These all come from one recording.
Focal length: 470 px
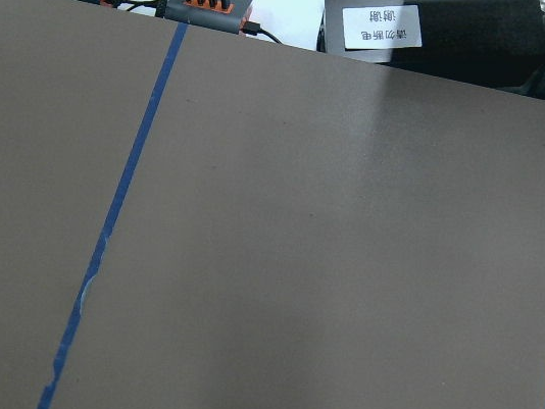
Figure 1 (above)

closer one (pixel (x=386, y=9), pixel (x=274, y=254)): pixel (x=274, y=254)
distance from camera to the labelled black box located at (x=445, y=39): 49 cm
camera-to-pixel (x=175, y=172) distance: 44 cm
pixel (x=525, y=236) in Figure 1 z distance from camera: 40 cm
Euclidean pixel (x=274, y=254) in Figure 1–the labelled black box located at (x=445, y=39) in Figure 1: 29 cm
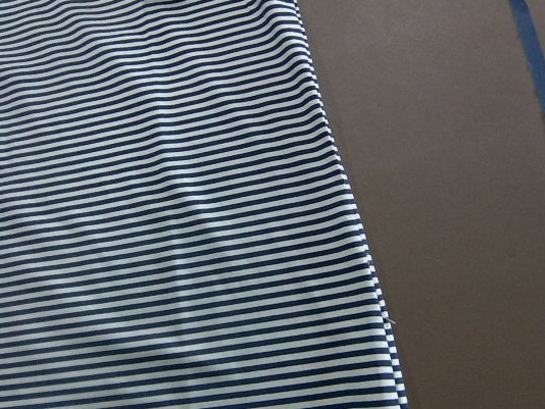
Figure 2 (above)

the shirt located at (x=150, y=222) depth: 30 cm
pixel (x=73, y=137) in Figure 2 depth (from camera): 33 cm
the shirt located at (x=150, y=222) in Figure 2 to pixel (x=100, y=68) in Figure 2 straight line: 12 cm
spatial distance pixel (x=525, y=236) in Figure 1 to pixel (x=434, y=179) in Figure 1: 9 cm
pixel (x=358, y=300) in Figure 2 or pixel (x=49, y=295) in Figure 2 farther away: pixel (x=49, y=295) in Figure 2
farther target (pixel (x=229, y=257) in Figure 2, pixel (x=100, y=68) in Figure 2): pixel (x=100, y=68) in Figure 2
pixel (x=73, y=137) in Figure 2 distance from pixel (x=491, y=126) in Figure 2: 27 cm
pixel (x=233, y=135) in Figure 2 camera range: 31 cm
